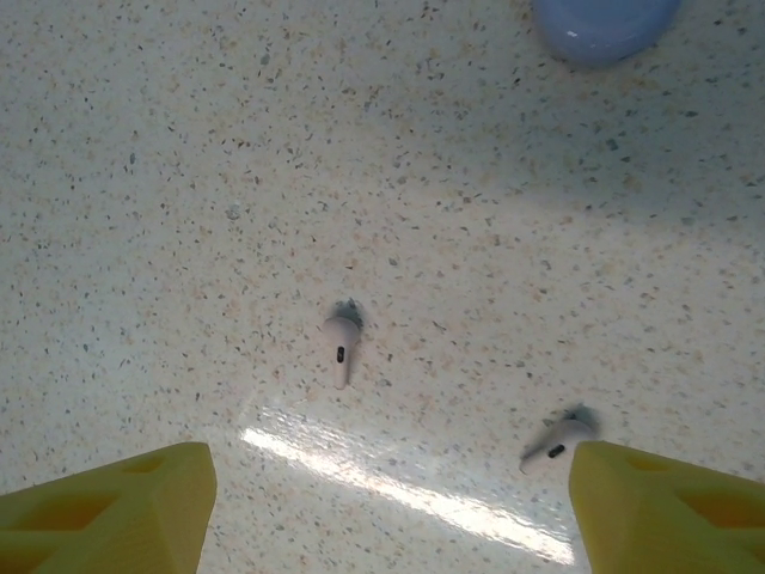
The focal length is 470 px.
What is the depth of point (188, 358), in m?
0.236
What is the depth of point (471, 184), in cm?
19.4
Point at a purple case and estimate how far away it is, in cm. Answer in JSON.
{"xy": [604, 23], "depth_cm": 15.9}
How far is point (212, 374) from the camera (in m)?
0.233
